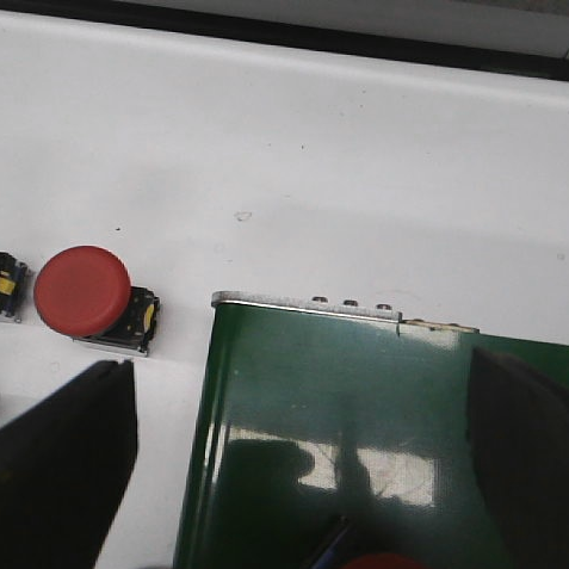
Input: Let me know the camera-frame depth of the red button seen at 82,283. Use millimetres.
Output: Somewhere near 241 millimetres.
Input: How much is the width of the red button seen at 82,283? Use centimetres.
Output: I'd estimate 3.8 centimetres.
